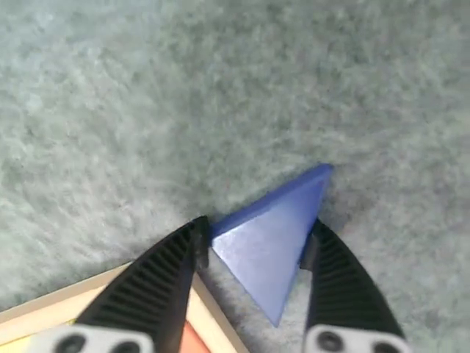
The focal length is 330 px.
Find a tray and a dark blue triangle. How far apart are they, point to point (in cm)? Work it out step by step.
Tray: at (44, 315), depth ≈ 13.9 cm
Dark blue triangle: at (269, 238), depth ≈ 12.1 cm
Difference in the image plane ≈ 9.8 cm
Depth difference = 13.9 − 12.1 = 1.8 cm
Total distance = √(difference in the image plane² + depth difference²) = √(9.8² + 1.8²) = 10.0 cm
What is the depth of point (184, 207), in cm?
13.0
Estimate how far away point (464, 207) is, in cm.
12.2
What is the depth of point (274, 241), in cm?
12.0
